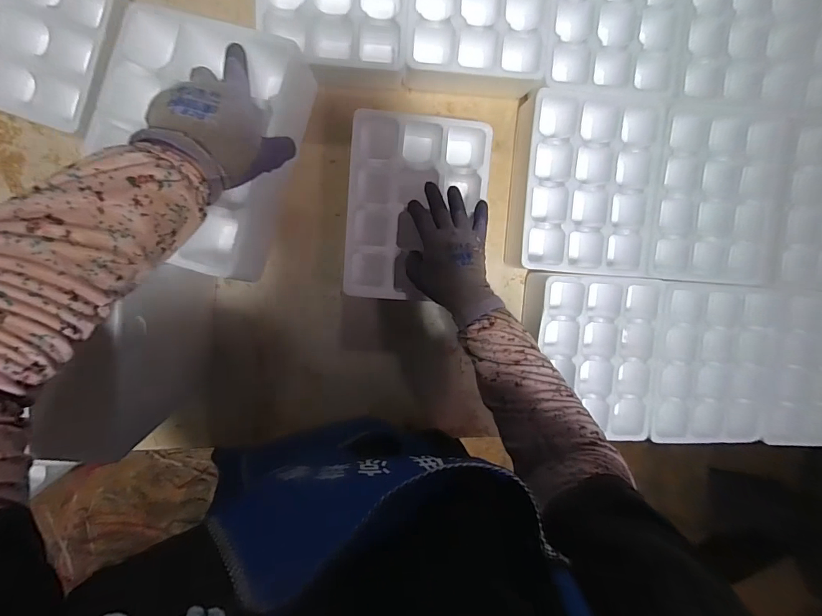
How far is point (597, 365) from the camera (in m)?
0.598
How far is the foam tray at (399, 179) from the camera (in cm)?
59.8
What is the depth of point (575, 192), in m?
0.572
